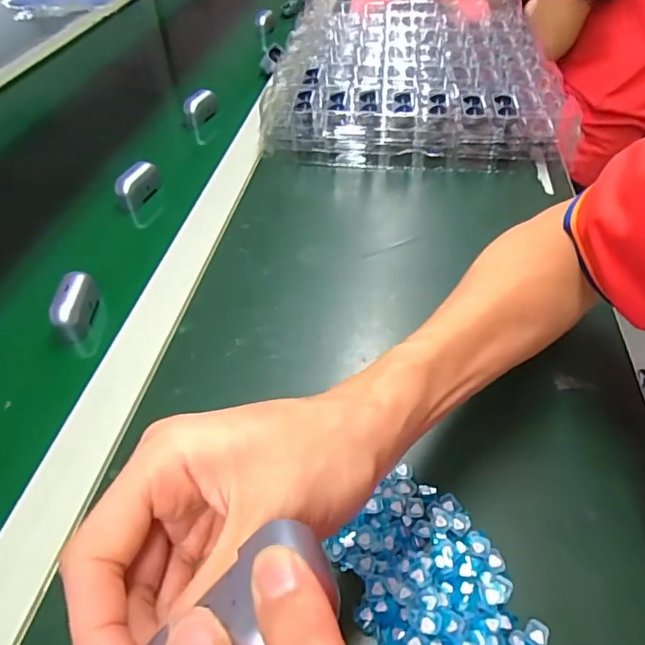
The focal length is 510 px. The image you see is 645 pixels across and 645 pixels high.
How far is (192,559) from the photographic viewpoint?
187 millimetres

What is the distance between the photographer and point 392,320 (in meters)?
0.412

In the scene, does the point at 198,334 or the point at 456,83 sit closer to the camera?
the point at 198,334

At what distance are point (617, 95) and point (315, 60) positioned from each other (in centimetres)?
50.8

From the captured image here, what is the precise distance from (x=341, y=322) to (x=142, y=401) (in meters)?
0.162

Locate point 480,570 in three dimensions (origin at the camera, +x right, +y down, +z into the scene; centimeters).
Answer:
(8.5, 13.3, 27.1)

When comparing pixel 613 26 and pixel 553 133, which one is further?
pixel 613 26

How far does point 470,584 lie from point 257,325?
23.5 cm

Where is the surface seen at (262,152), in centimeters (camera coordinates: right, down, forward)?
(-6.9, -19.8, 59.1)

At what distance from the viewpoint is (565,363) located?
370mm

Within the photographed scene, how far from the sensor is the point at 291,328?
0.406m

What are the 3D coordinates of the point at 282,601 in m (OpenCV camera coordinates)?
(-0.009, 0.060, 0.109)

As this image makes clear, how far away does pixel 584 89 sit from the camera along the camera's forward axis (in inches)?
33.10

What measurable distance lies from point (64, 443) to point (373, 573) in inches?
8.22

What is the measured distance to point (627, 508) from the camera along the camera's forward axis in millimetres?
298

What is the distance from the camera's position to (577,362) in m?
0.369

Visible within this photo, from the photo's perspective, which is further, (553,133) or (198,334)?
(553,133)

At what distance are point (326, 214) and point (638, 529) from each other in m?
0.380

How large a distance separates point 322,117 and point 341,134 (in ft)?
0.096

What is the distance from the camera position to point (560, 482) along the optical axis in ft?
1.029

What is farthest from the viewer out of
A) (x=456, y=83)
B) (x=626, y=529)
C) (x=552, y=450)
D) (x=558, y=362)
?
(x=456, y=83)

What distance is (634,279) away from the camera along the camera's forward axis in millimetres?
264

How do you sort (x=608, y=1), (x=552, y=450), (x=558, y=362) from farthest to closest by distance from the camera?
(x=608, y=1) > (x=558, y=362) > (x=552, y=450)
